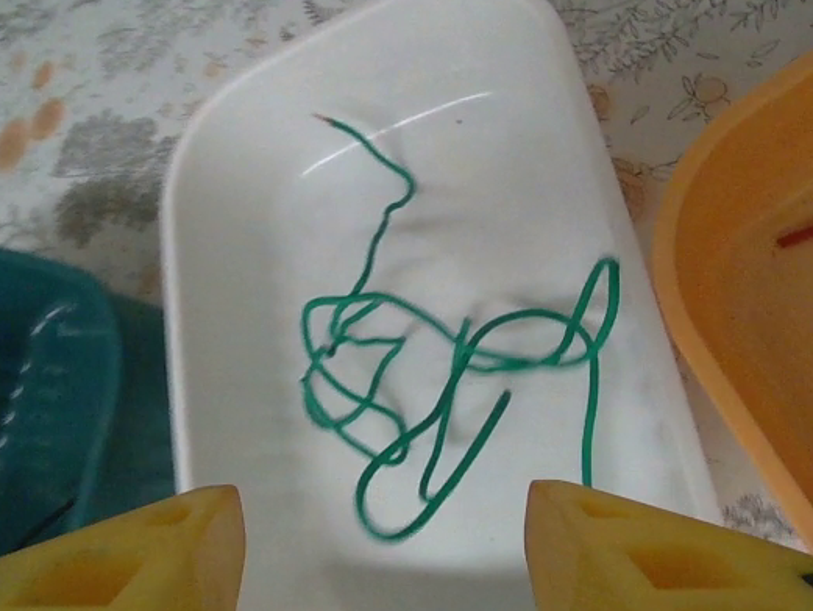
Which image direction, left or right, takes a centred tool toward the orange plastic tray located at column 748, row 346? Right
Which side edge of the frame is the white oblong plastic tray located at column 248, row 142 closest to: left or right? Left
